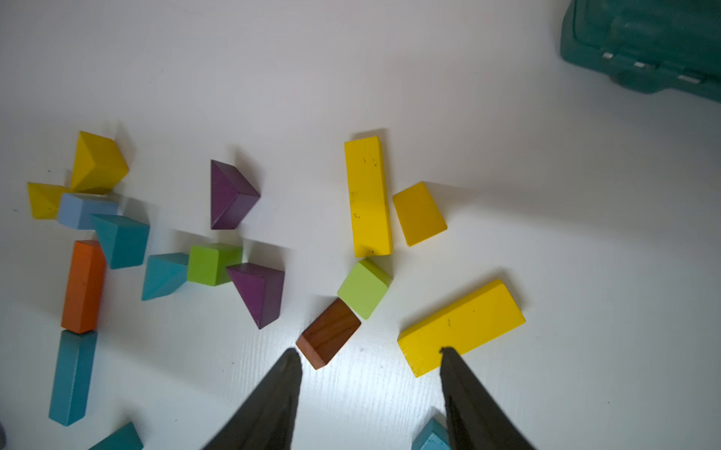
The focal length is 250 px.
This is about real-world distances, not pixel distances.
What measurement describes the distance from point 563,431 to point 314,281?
0.717ft

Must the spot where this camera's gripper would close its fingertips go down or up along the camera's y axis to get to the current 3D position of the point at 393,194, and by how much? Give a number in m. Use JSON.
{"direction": "up", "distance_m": 0.072}

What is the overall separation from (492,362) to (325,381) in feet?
0.461

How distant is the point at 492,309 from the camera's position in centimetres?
18.5

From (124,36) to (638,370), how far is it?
56.6 cm

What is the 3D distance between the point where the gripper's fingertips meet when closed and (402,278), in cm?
12.3

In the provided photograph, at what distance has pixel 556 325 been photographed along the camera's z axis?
190mm

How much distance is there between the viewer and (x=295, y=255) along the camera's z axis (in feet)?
0.769

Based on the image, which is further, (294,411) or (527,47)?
(527,47)

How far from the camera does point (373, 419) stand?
21.5 cm

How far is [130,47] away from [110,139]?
10.0cm

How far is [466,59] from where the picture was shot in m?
0.210

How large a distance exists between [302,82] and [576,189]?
246 mm

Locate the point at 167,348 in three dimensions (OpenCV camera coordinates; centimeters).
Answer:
(-20.4, 12.3, 25.8)

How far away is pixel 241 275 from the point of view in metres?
0.213

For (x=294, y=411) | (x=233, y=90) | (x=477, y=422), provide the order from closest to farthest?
1. (x=477, y=422)
2. (x=294, y=411)
3. (x=233, y=90)

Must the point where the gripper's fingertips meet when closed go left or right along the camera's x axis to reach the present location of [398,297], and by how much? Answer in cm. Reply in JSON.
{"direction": "right", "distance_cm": 2.7}

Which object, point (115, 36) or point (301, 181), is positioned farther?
point (115, 36)

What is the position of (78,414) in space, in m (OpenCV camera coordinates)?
(-0.312, 0.196, 0.274)

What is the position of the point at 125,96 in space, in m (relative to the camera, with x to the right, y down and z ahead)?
(-0.271, -0.130, 0.284)

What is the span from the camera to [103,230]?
25.1 cm

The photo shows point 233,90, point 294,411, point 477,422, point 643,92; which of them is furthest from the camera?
point 233,90

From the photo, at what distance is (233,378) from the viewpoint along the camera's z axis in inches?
9.49

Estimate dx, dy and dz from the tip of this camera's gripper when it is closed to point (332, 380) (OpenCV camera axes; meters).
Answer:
(-0.031, 0.082, 0.128)

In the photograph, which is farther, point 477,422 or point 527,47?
point 527,47

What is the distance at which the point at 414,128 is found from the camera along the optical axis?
217mm

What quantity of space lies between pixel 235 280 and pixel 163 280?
0.261 ft
